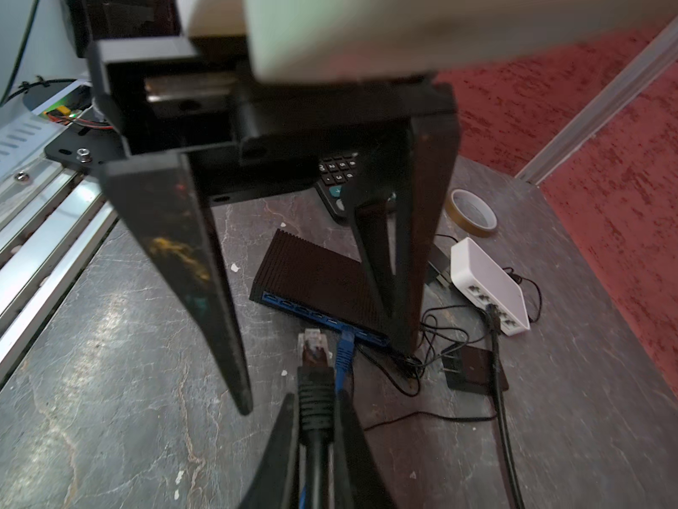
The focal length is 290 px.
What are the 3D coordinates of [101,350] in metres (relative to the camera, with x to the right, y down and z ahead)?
(-0.169, 0.064, 0.189)

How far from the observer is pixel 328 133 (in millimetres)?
83

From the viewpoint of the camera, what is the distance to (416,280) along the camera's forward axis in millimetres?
106

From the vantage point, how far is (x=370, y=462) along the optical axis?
2.67 inches

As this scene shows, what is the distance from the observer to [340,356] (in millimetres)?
238

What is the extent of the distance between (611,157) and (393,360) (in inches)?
25.08

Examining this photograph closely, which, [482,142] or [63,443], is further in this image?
[482,142]

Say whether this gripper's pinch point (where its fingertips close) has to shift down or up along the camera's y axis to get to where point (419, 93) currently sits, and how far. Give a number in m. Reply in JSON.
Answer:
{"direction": "up", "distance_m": 0.095}

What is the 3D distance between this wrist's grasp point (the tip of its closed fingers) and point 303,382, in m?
0.008

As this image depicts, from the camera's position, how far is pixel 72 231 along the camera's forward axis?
0.735 ft

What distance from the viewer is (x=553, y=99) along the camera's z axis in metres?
0.627

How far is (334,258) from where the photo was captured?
0.284 m

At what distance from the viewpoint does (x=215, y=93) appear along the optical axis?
0.074 meters

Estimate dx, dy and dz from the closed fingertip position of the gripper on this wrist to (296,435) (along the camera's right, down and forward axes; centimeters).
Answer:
(-0.1, -0.4, -2.0)

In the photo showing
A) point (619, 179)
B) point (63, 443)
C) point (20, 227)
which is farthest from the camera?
point (619, 179)

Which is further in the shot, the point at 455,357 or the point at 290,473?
the point at 455,357

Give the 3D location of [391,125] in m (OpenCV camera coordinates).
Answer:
(0.016, -0.039, 0.092)

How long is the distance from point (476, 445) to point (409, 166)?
0.272 m

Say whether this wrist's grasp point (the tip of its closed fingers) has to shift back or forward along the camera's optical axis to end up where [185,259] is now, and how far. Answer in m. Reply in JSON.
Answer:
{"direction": "back", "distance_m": 0.022}

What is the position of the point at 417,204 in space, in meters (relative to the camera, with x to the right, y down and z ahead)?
(0.025, -0.016, 0.097)

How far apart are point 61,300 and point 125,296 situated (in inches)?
1.64

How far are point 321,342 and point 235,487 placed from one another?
0.141 meters

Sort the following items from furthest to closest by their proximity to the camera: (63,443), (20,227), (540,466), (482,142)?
(482,142)
(540,466)
(20,227)
(63,443)

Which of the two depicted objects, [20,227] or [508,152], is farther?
[508,152]

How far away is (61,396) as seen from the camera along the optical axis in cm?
16.7

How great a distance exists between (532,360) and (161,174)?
0.422m

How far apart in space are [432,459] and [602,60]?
0.726m
